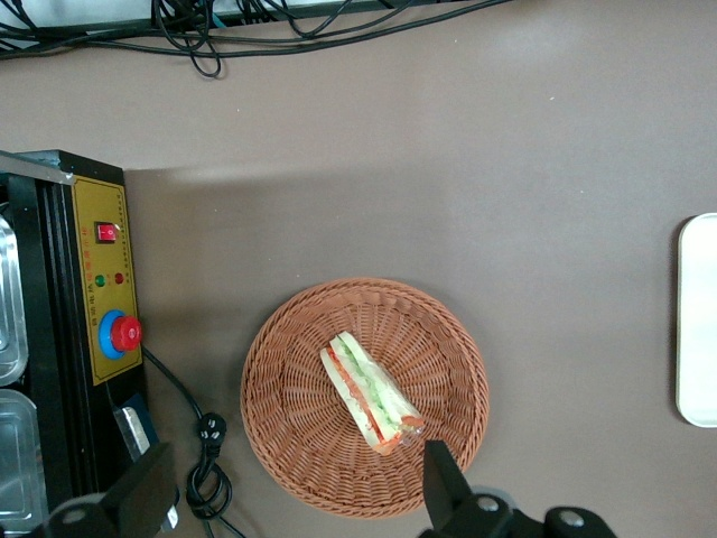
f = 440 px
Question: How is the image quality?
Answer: The image is evenly lit and mostly in focus, with soft shadows.

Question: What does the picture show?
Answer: A wrapped sandwich lies in a round wicker basket on a grey surface, with a black and yellow control box, cables, a white object and parts of a gripper around it.

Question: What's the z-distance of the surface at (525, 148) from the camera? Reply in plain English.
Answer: Roughly 54.3 centimeters.

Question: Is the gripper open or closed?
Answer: Open

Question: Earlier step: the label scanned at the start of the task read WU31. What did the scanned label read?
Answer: WU31

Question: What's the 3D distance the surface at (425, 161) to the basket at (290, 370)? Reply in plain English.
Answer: Around 31.5 centimeters, point to point.

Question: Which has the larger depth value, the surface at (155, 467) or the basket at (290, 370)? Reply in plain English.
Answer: The basket at (290, 370) is further away.

